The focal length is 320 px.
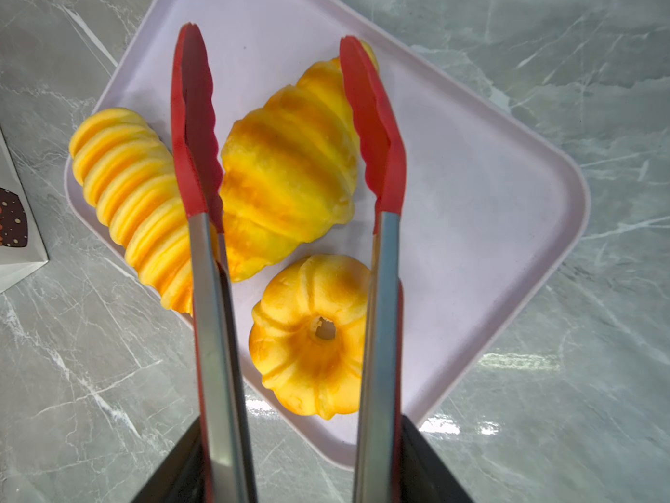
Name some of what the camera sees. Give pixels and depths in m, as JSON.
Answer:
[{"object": "croissant", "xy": [290, 165], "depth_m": 0.163}]

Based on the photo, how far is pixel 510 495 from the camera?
212 millimetres

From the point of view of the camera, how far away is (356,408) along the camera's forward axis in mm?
176

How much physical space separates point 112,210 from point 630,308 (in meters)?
0.316

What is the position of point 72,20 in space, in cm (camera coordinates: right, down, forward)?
(-21.7, -17.8, 24.5)

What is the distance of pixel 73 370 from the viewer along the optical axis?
253mm

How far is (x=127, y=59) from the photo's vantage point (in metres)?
0.229

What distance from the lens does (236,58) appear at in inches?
8.82

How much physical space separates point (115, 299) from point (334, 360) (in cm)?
18.7

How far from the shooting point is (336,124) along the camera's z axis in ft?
0.565

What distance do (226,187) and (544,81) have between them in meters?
0.194

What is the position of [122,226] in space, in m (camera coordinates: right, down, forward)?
(-0.139, -0.015, 0.198)

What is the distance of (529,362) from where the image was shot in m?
0.208

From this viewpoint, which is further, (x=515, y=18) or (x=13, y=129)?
(x=13, y=129)

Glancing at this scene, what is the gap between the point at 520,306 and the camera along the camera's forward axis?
0.200 meters

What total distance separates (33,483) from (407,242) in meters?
0.372

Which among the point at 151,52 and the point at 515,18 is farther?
the point at 151,52

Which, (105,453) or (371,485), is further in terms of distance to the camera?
(105,453)
